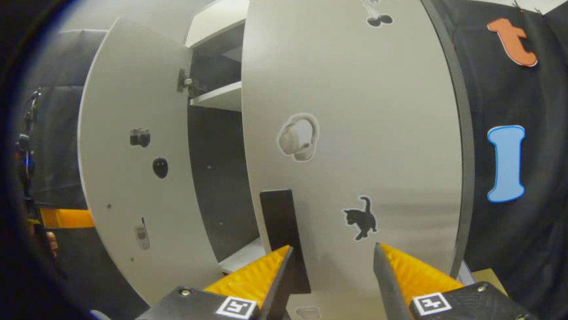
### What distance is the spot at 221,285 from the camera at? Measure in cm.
9.3 cm

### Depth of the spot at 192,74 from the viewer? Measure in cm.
45.2 cm

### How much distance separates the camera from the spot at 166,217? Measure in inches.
14.3 in

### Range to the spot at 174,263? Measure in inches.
13.5 in

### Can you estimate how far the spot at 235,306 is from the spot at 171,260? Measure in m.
0.382 m

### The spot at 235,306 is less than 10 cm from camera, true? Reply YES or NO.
YES

